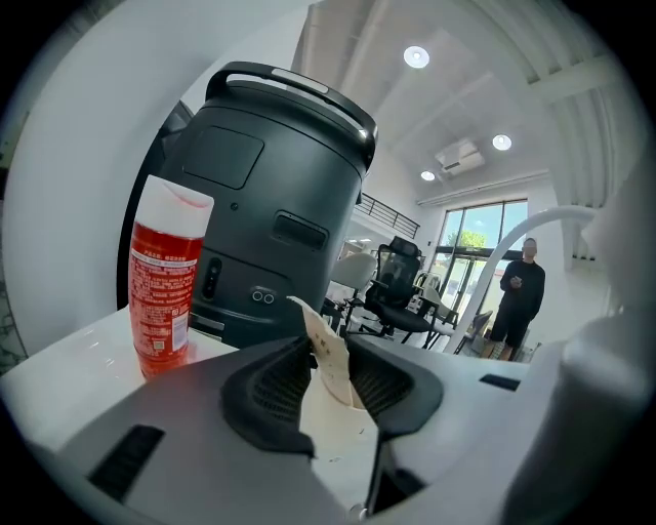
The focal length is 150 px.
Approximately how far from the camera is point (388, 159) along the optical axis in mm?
5380

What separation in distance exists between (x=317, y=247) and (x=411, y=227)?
7.407m

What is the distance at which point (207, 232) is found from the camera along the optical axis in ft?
0.854

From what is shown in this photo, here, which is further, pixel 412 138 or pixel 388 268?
pixel 412 138

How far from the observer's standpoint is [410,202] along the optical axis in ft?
20.069

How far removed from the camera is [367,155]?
0.368 m

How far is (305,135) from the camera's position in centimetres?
29.2

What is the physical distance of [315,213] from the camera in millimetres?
334

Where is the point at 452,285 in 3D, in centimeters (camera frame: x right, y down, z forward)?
(438.2, 80.9, 456.8)

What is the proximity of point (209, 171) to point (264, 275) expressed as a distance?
24.8cm

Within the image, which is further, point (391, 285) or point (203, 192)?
point (391, 285)

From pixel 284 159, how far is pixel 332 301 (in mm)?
777

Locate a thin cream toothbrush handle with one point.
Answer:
(313, 326)

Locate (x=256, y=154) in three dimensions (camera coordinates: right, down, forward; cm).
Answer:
(-14.7, -22.4, 26.3)

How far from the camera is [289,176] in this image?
29.6 centimetres

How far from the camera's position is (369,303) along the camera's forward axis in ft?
4.291

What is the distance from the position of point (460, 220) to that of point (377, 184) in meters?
3.587

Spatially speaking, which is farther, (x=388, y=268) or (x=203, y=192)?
(x=388, y=268)
